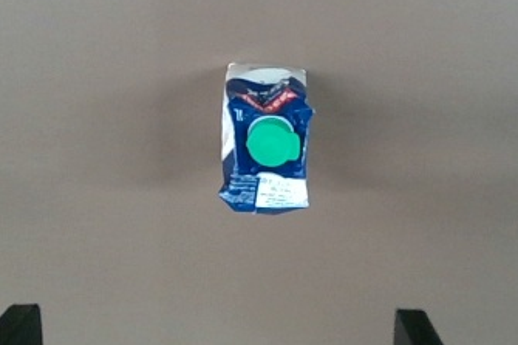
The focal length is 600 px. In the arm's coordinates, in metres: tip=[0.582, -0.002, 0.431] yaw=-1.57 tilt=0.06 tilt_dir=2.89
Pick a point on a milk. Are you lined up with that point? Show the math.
Milk: pixel (263, 138)
Where the gripper would land: (249, 131)
Offset right in the image ≈ 0.009 m
Offset up in the image ≈ -0.005 m
Image right, in the arm's axes = (cos(yaw), sin(yaw)) = (cos(-1.57), sin(-1.57)) = (0.001, -1.000)
Image up, in the arm's axes = (-sin(yaw), cos(yaw)) = (1.000, 0.001)
Move = offset right · image right + offset up · image up = 0.009 · (0.001, -1.000) + (-0.005) · (1.000, 0.001) = (-0.005, -0.009) m
Goal = tip + move = (0.582, -0.002) + (-0.005, -0.009) = (0.577, -0.011) m
Length of the move = √((-0.005)² + (-0.009)²) = 0.010 m
Lined up (within 0.02 m)? 0.010 < 0.02, so yes
